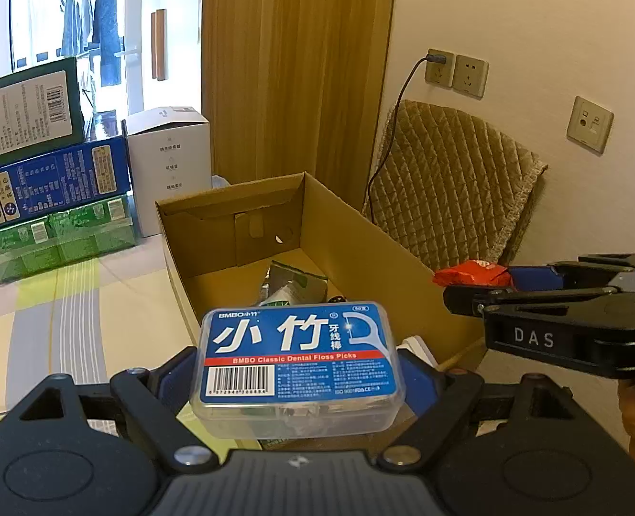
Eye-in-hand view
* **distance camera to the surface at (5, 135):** 31.4 centimeters
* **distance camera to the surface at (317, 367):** 12.7 centimeters
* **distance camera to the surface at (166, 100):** 87.4 centimeters
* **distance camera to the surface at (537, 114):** 56.1 centimeters
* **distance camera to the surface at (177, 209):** 40.5 centimeters
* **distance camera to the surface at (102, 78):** 155.2 centimeters
